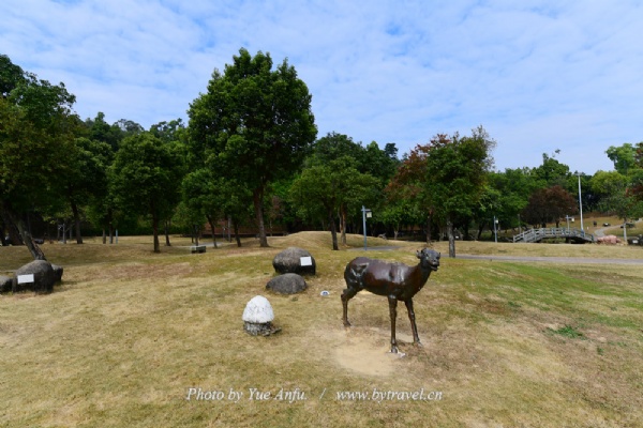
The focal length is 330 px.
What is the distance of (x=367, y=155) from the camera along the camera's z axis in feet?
217

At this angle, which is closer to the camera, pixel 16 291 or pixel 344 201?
pixel 16 291

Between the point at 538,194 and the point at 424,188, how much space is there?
4910 cm

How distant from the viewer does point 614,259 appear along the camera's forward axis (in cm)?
2830

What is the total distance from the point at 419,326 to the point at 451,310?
208 centimetres

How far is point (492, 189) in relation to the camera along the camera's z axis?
177 ft

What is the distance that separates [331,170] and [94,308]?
26746 millimetres

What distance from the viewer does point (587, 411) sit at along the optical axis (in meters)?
6.73

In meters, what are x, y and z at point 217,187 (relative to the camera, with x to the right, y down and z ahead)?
(-10.58, -2.66, 33.66)

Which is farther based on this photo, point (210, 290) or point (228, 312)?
point (210, 290)

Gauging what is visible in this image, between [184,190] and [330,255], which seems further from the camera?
[184,190]

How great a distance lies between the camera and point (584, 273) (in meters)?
21.3

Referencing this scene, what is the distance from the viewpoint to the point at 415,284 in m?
8.67

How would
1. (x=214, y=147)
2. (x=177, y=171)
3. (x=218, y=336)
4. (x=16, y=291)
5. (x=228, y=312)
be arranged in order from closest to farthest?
(x=218, y=336), (x=228, y=312), (x=16, y=291), (x=214, y=147), (x=177, y=171)

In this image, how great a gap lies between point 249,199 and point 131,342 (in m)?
28.2

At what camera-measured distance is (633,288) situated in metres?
17.3

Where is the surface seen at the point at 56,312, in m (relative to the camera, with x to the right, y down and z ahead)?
(-9.50, 3.55, 11.91)

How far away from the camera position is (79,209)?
45.1 m

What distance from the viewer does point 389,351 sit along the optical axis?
8.85 metres

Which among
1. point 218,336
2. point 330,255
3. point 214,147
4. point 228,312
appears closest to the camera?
point 218,336

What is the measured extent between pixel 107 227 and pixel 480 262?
4334 cm

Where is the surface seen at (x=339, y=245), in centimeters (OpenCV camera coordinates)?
(225, 402, 4225)

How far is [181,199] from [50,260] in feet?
41.5
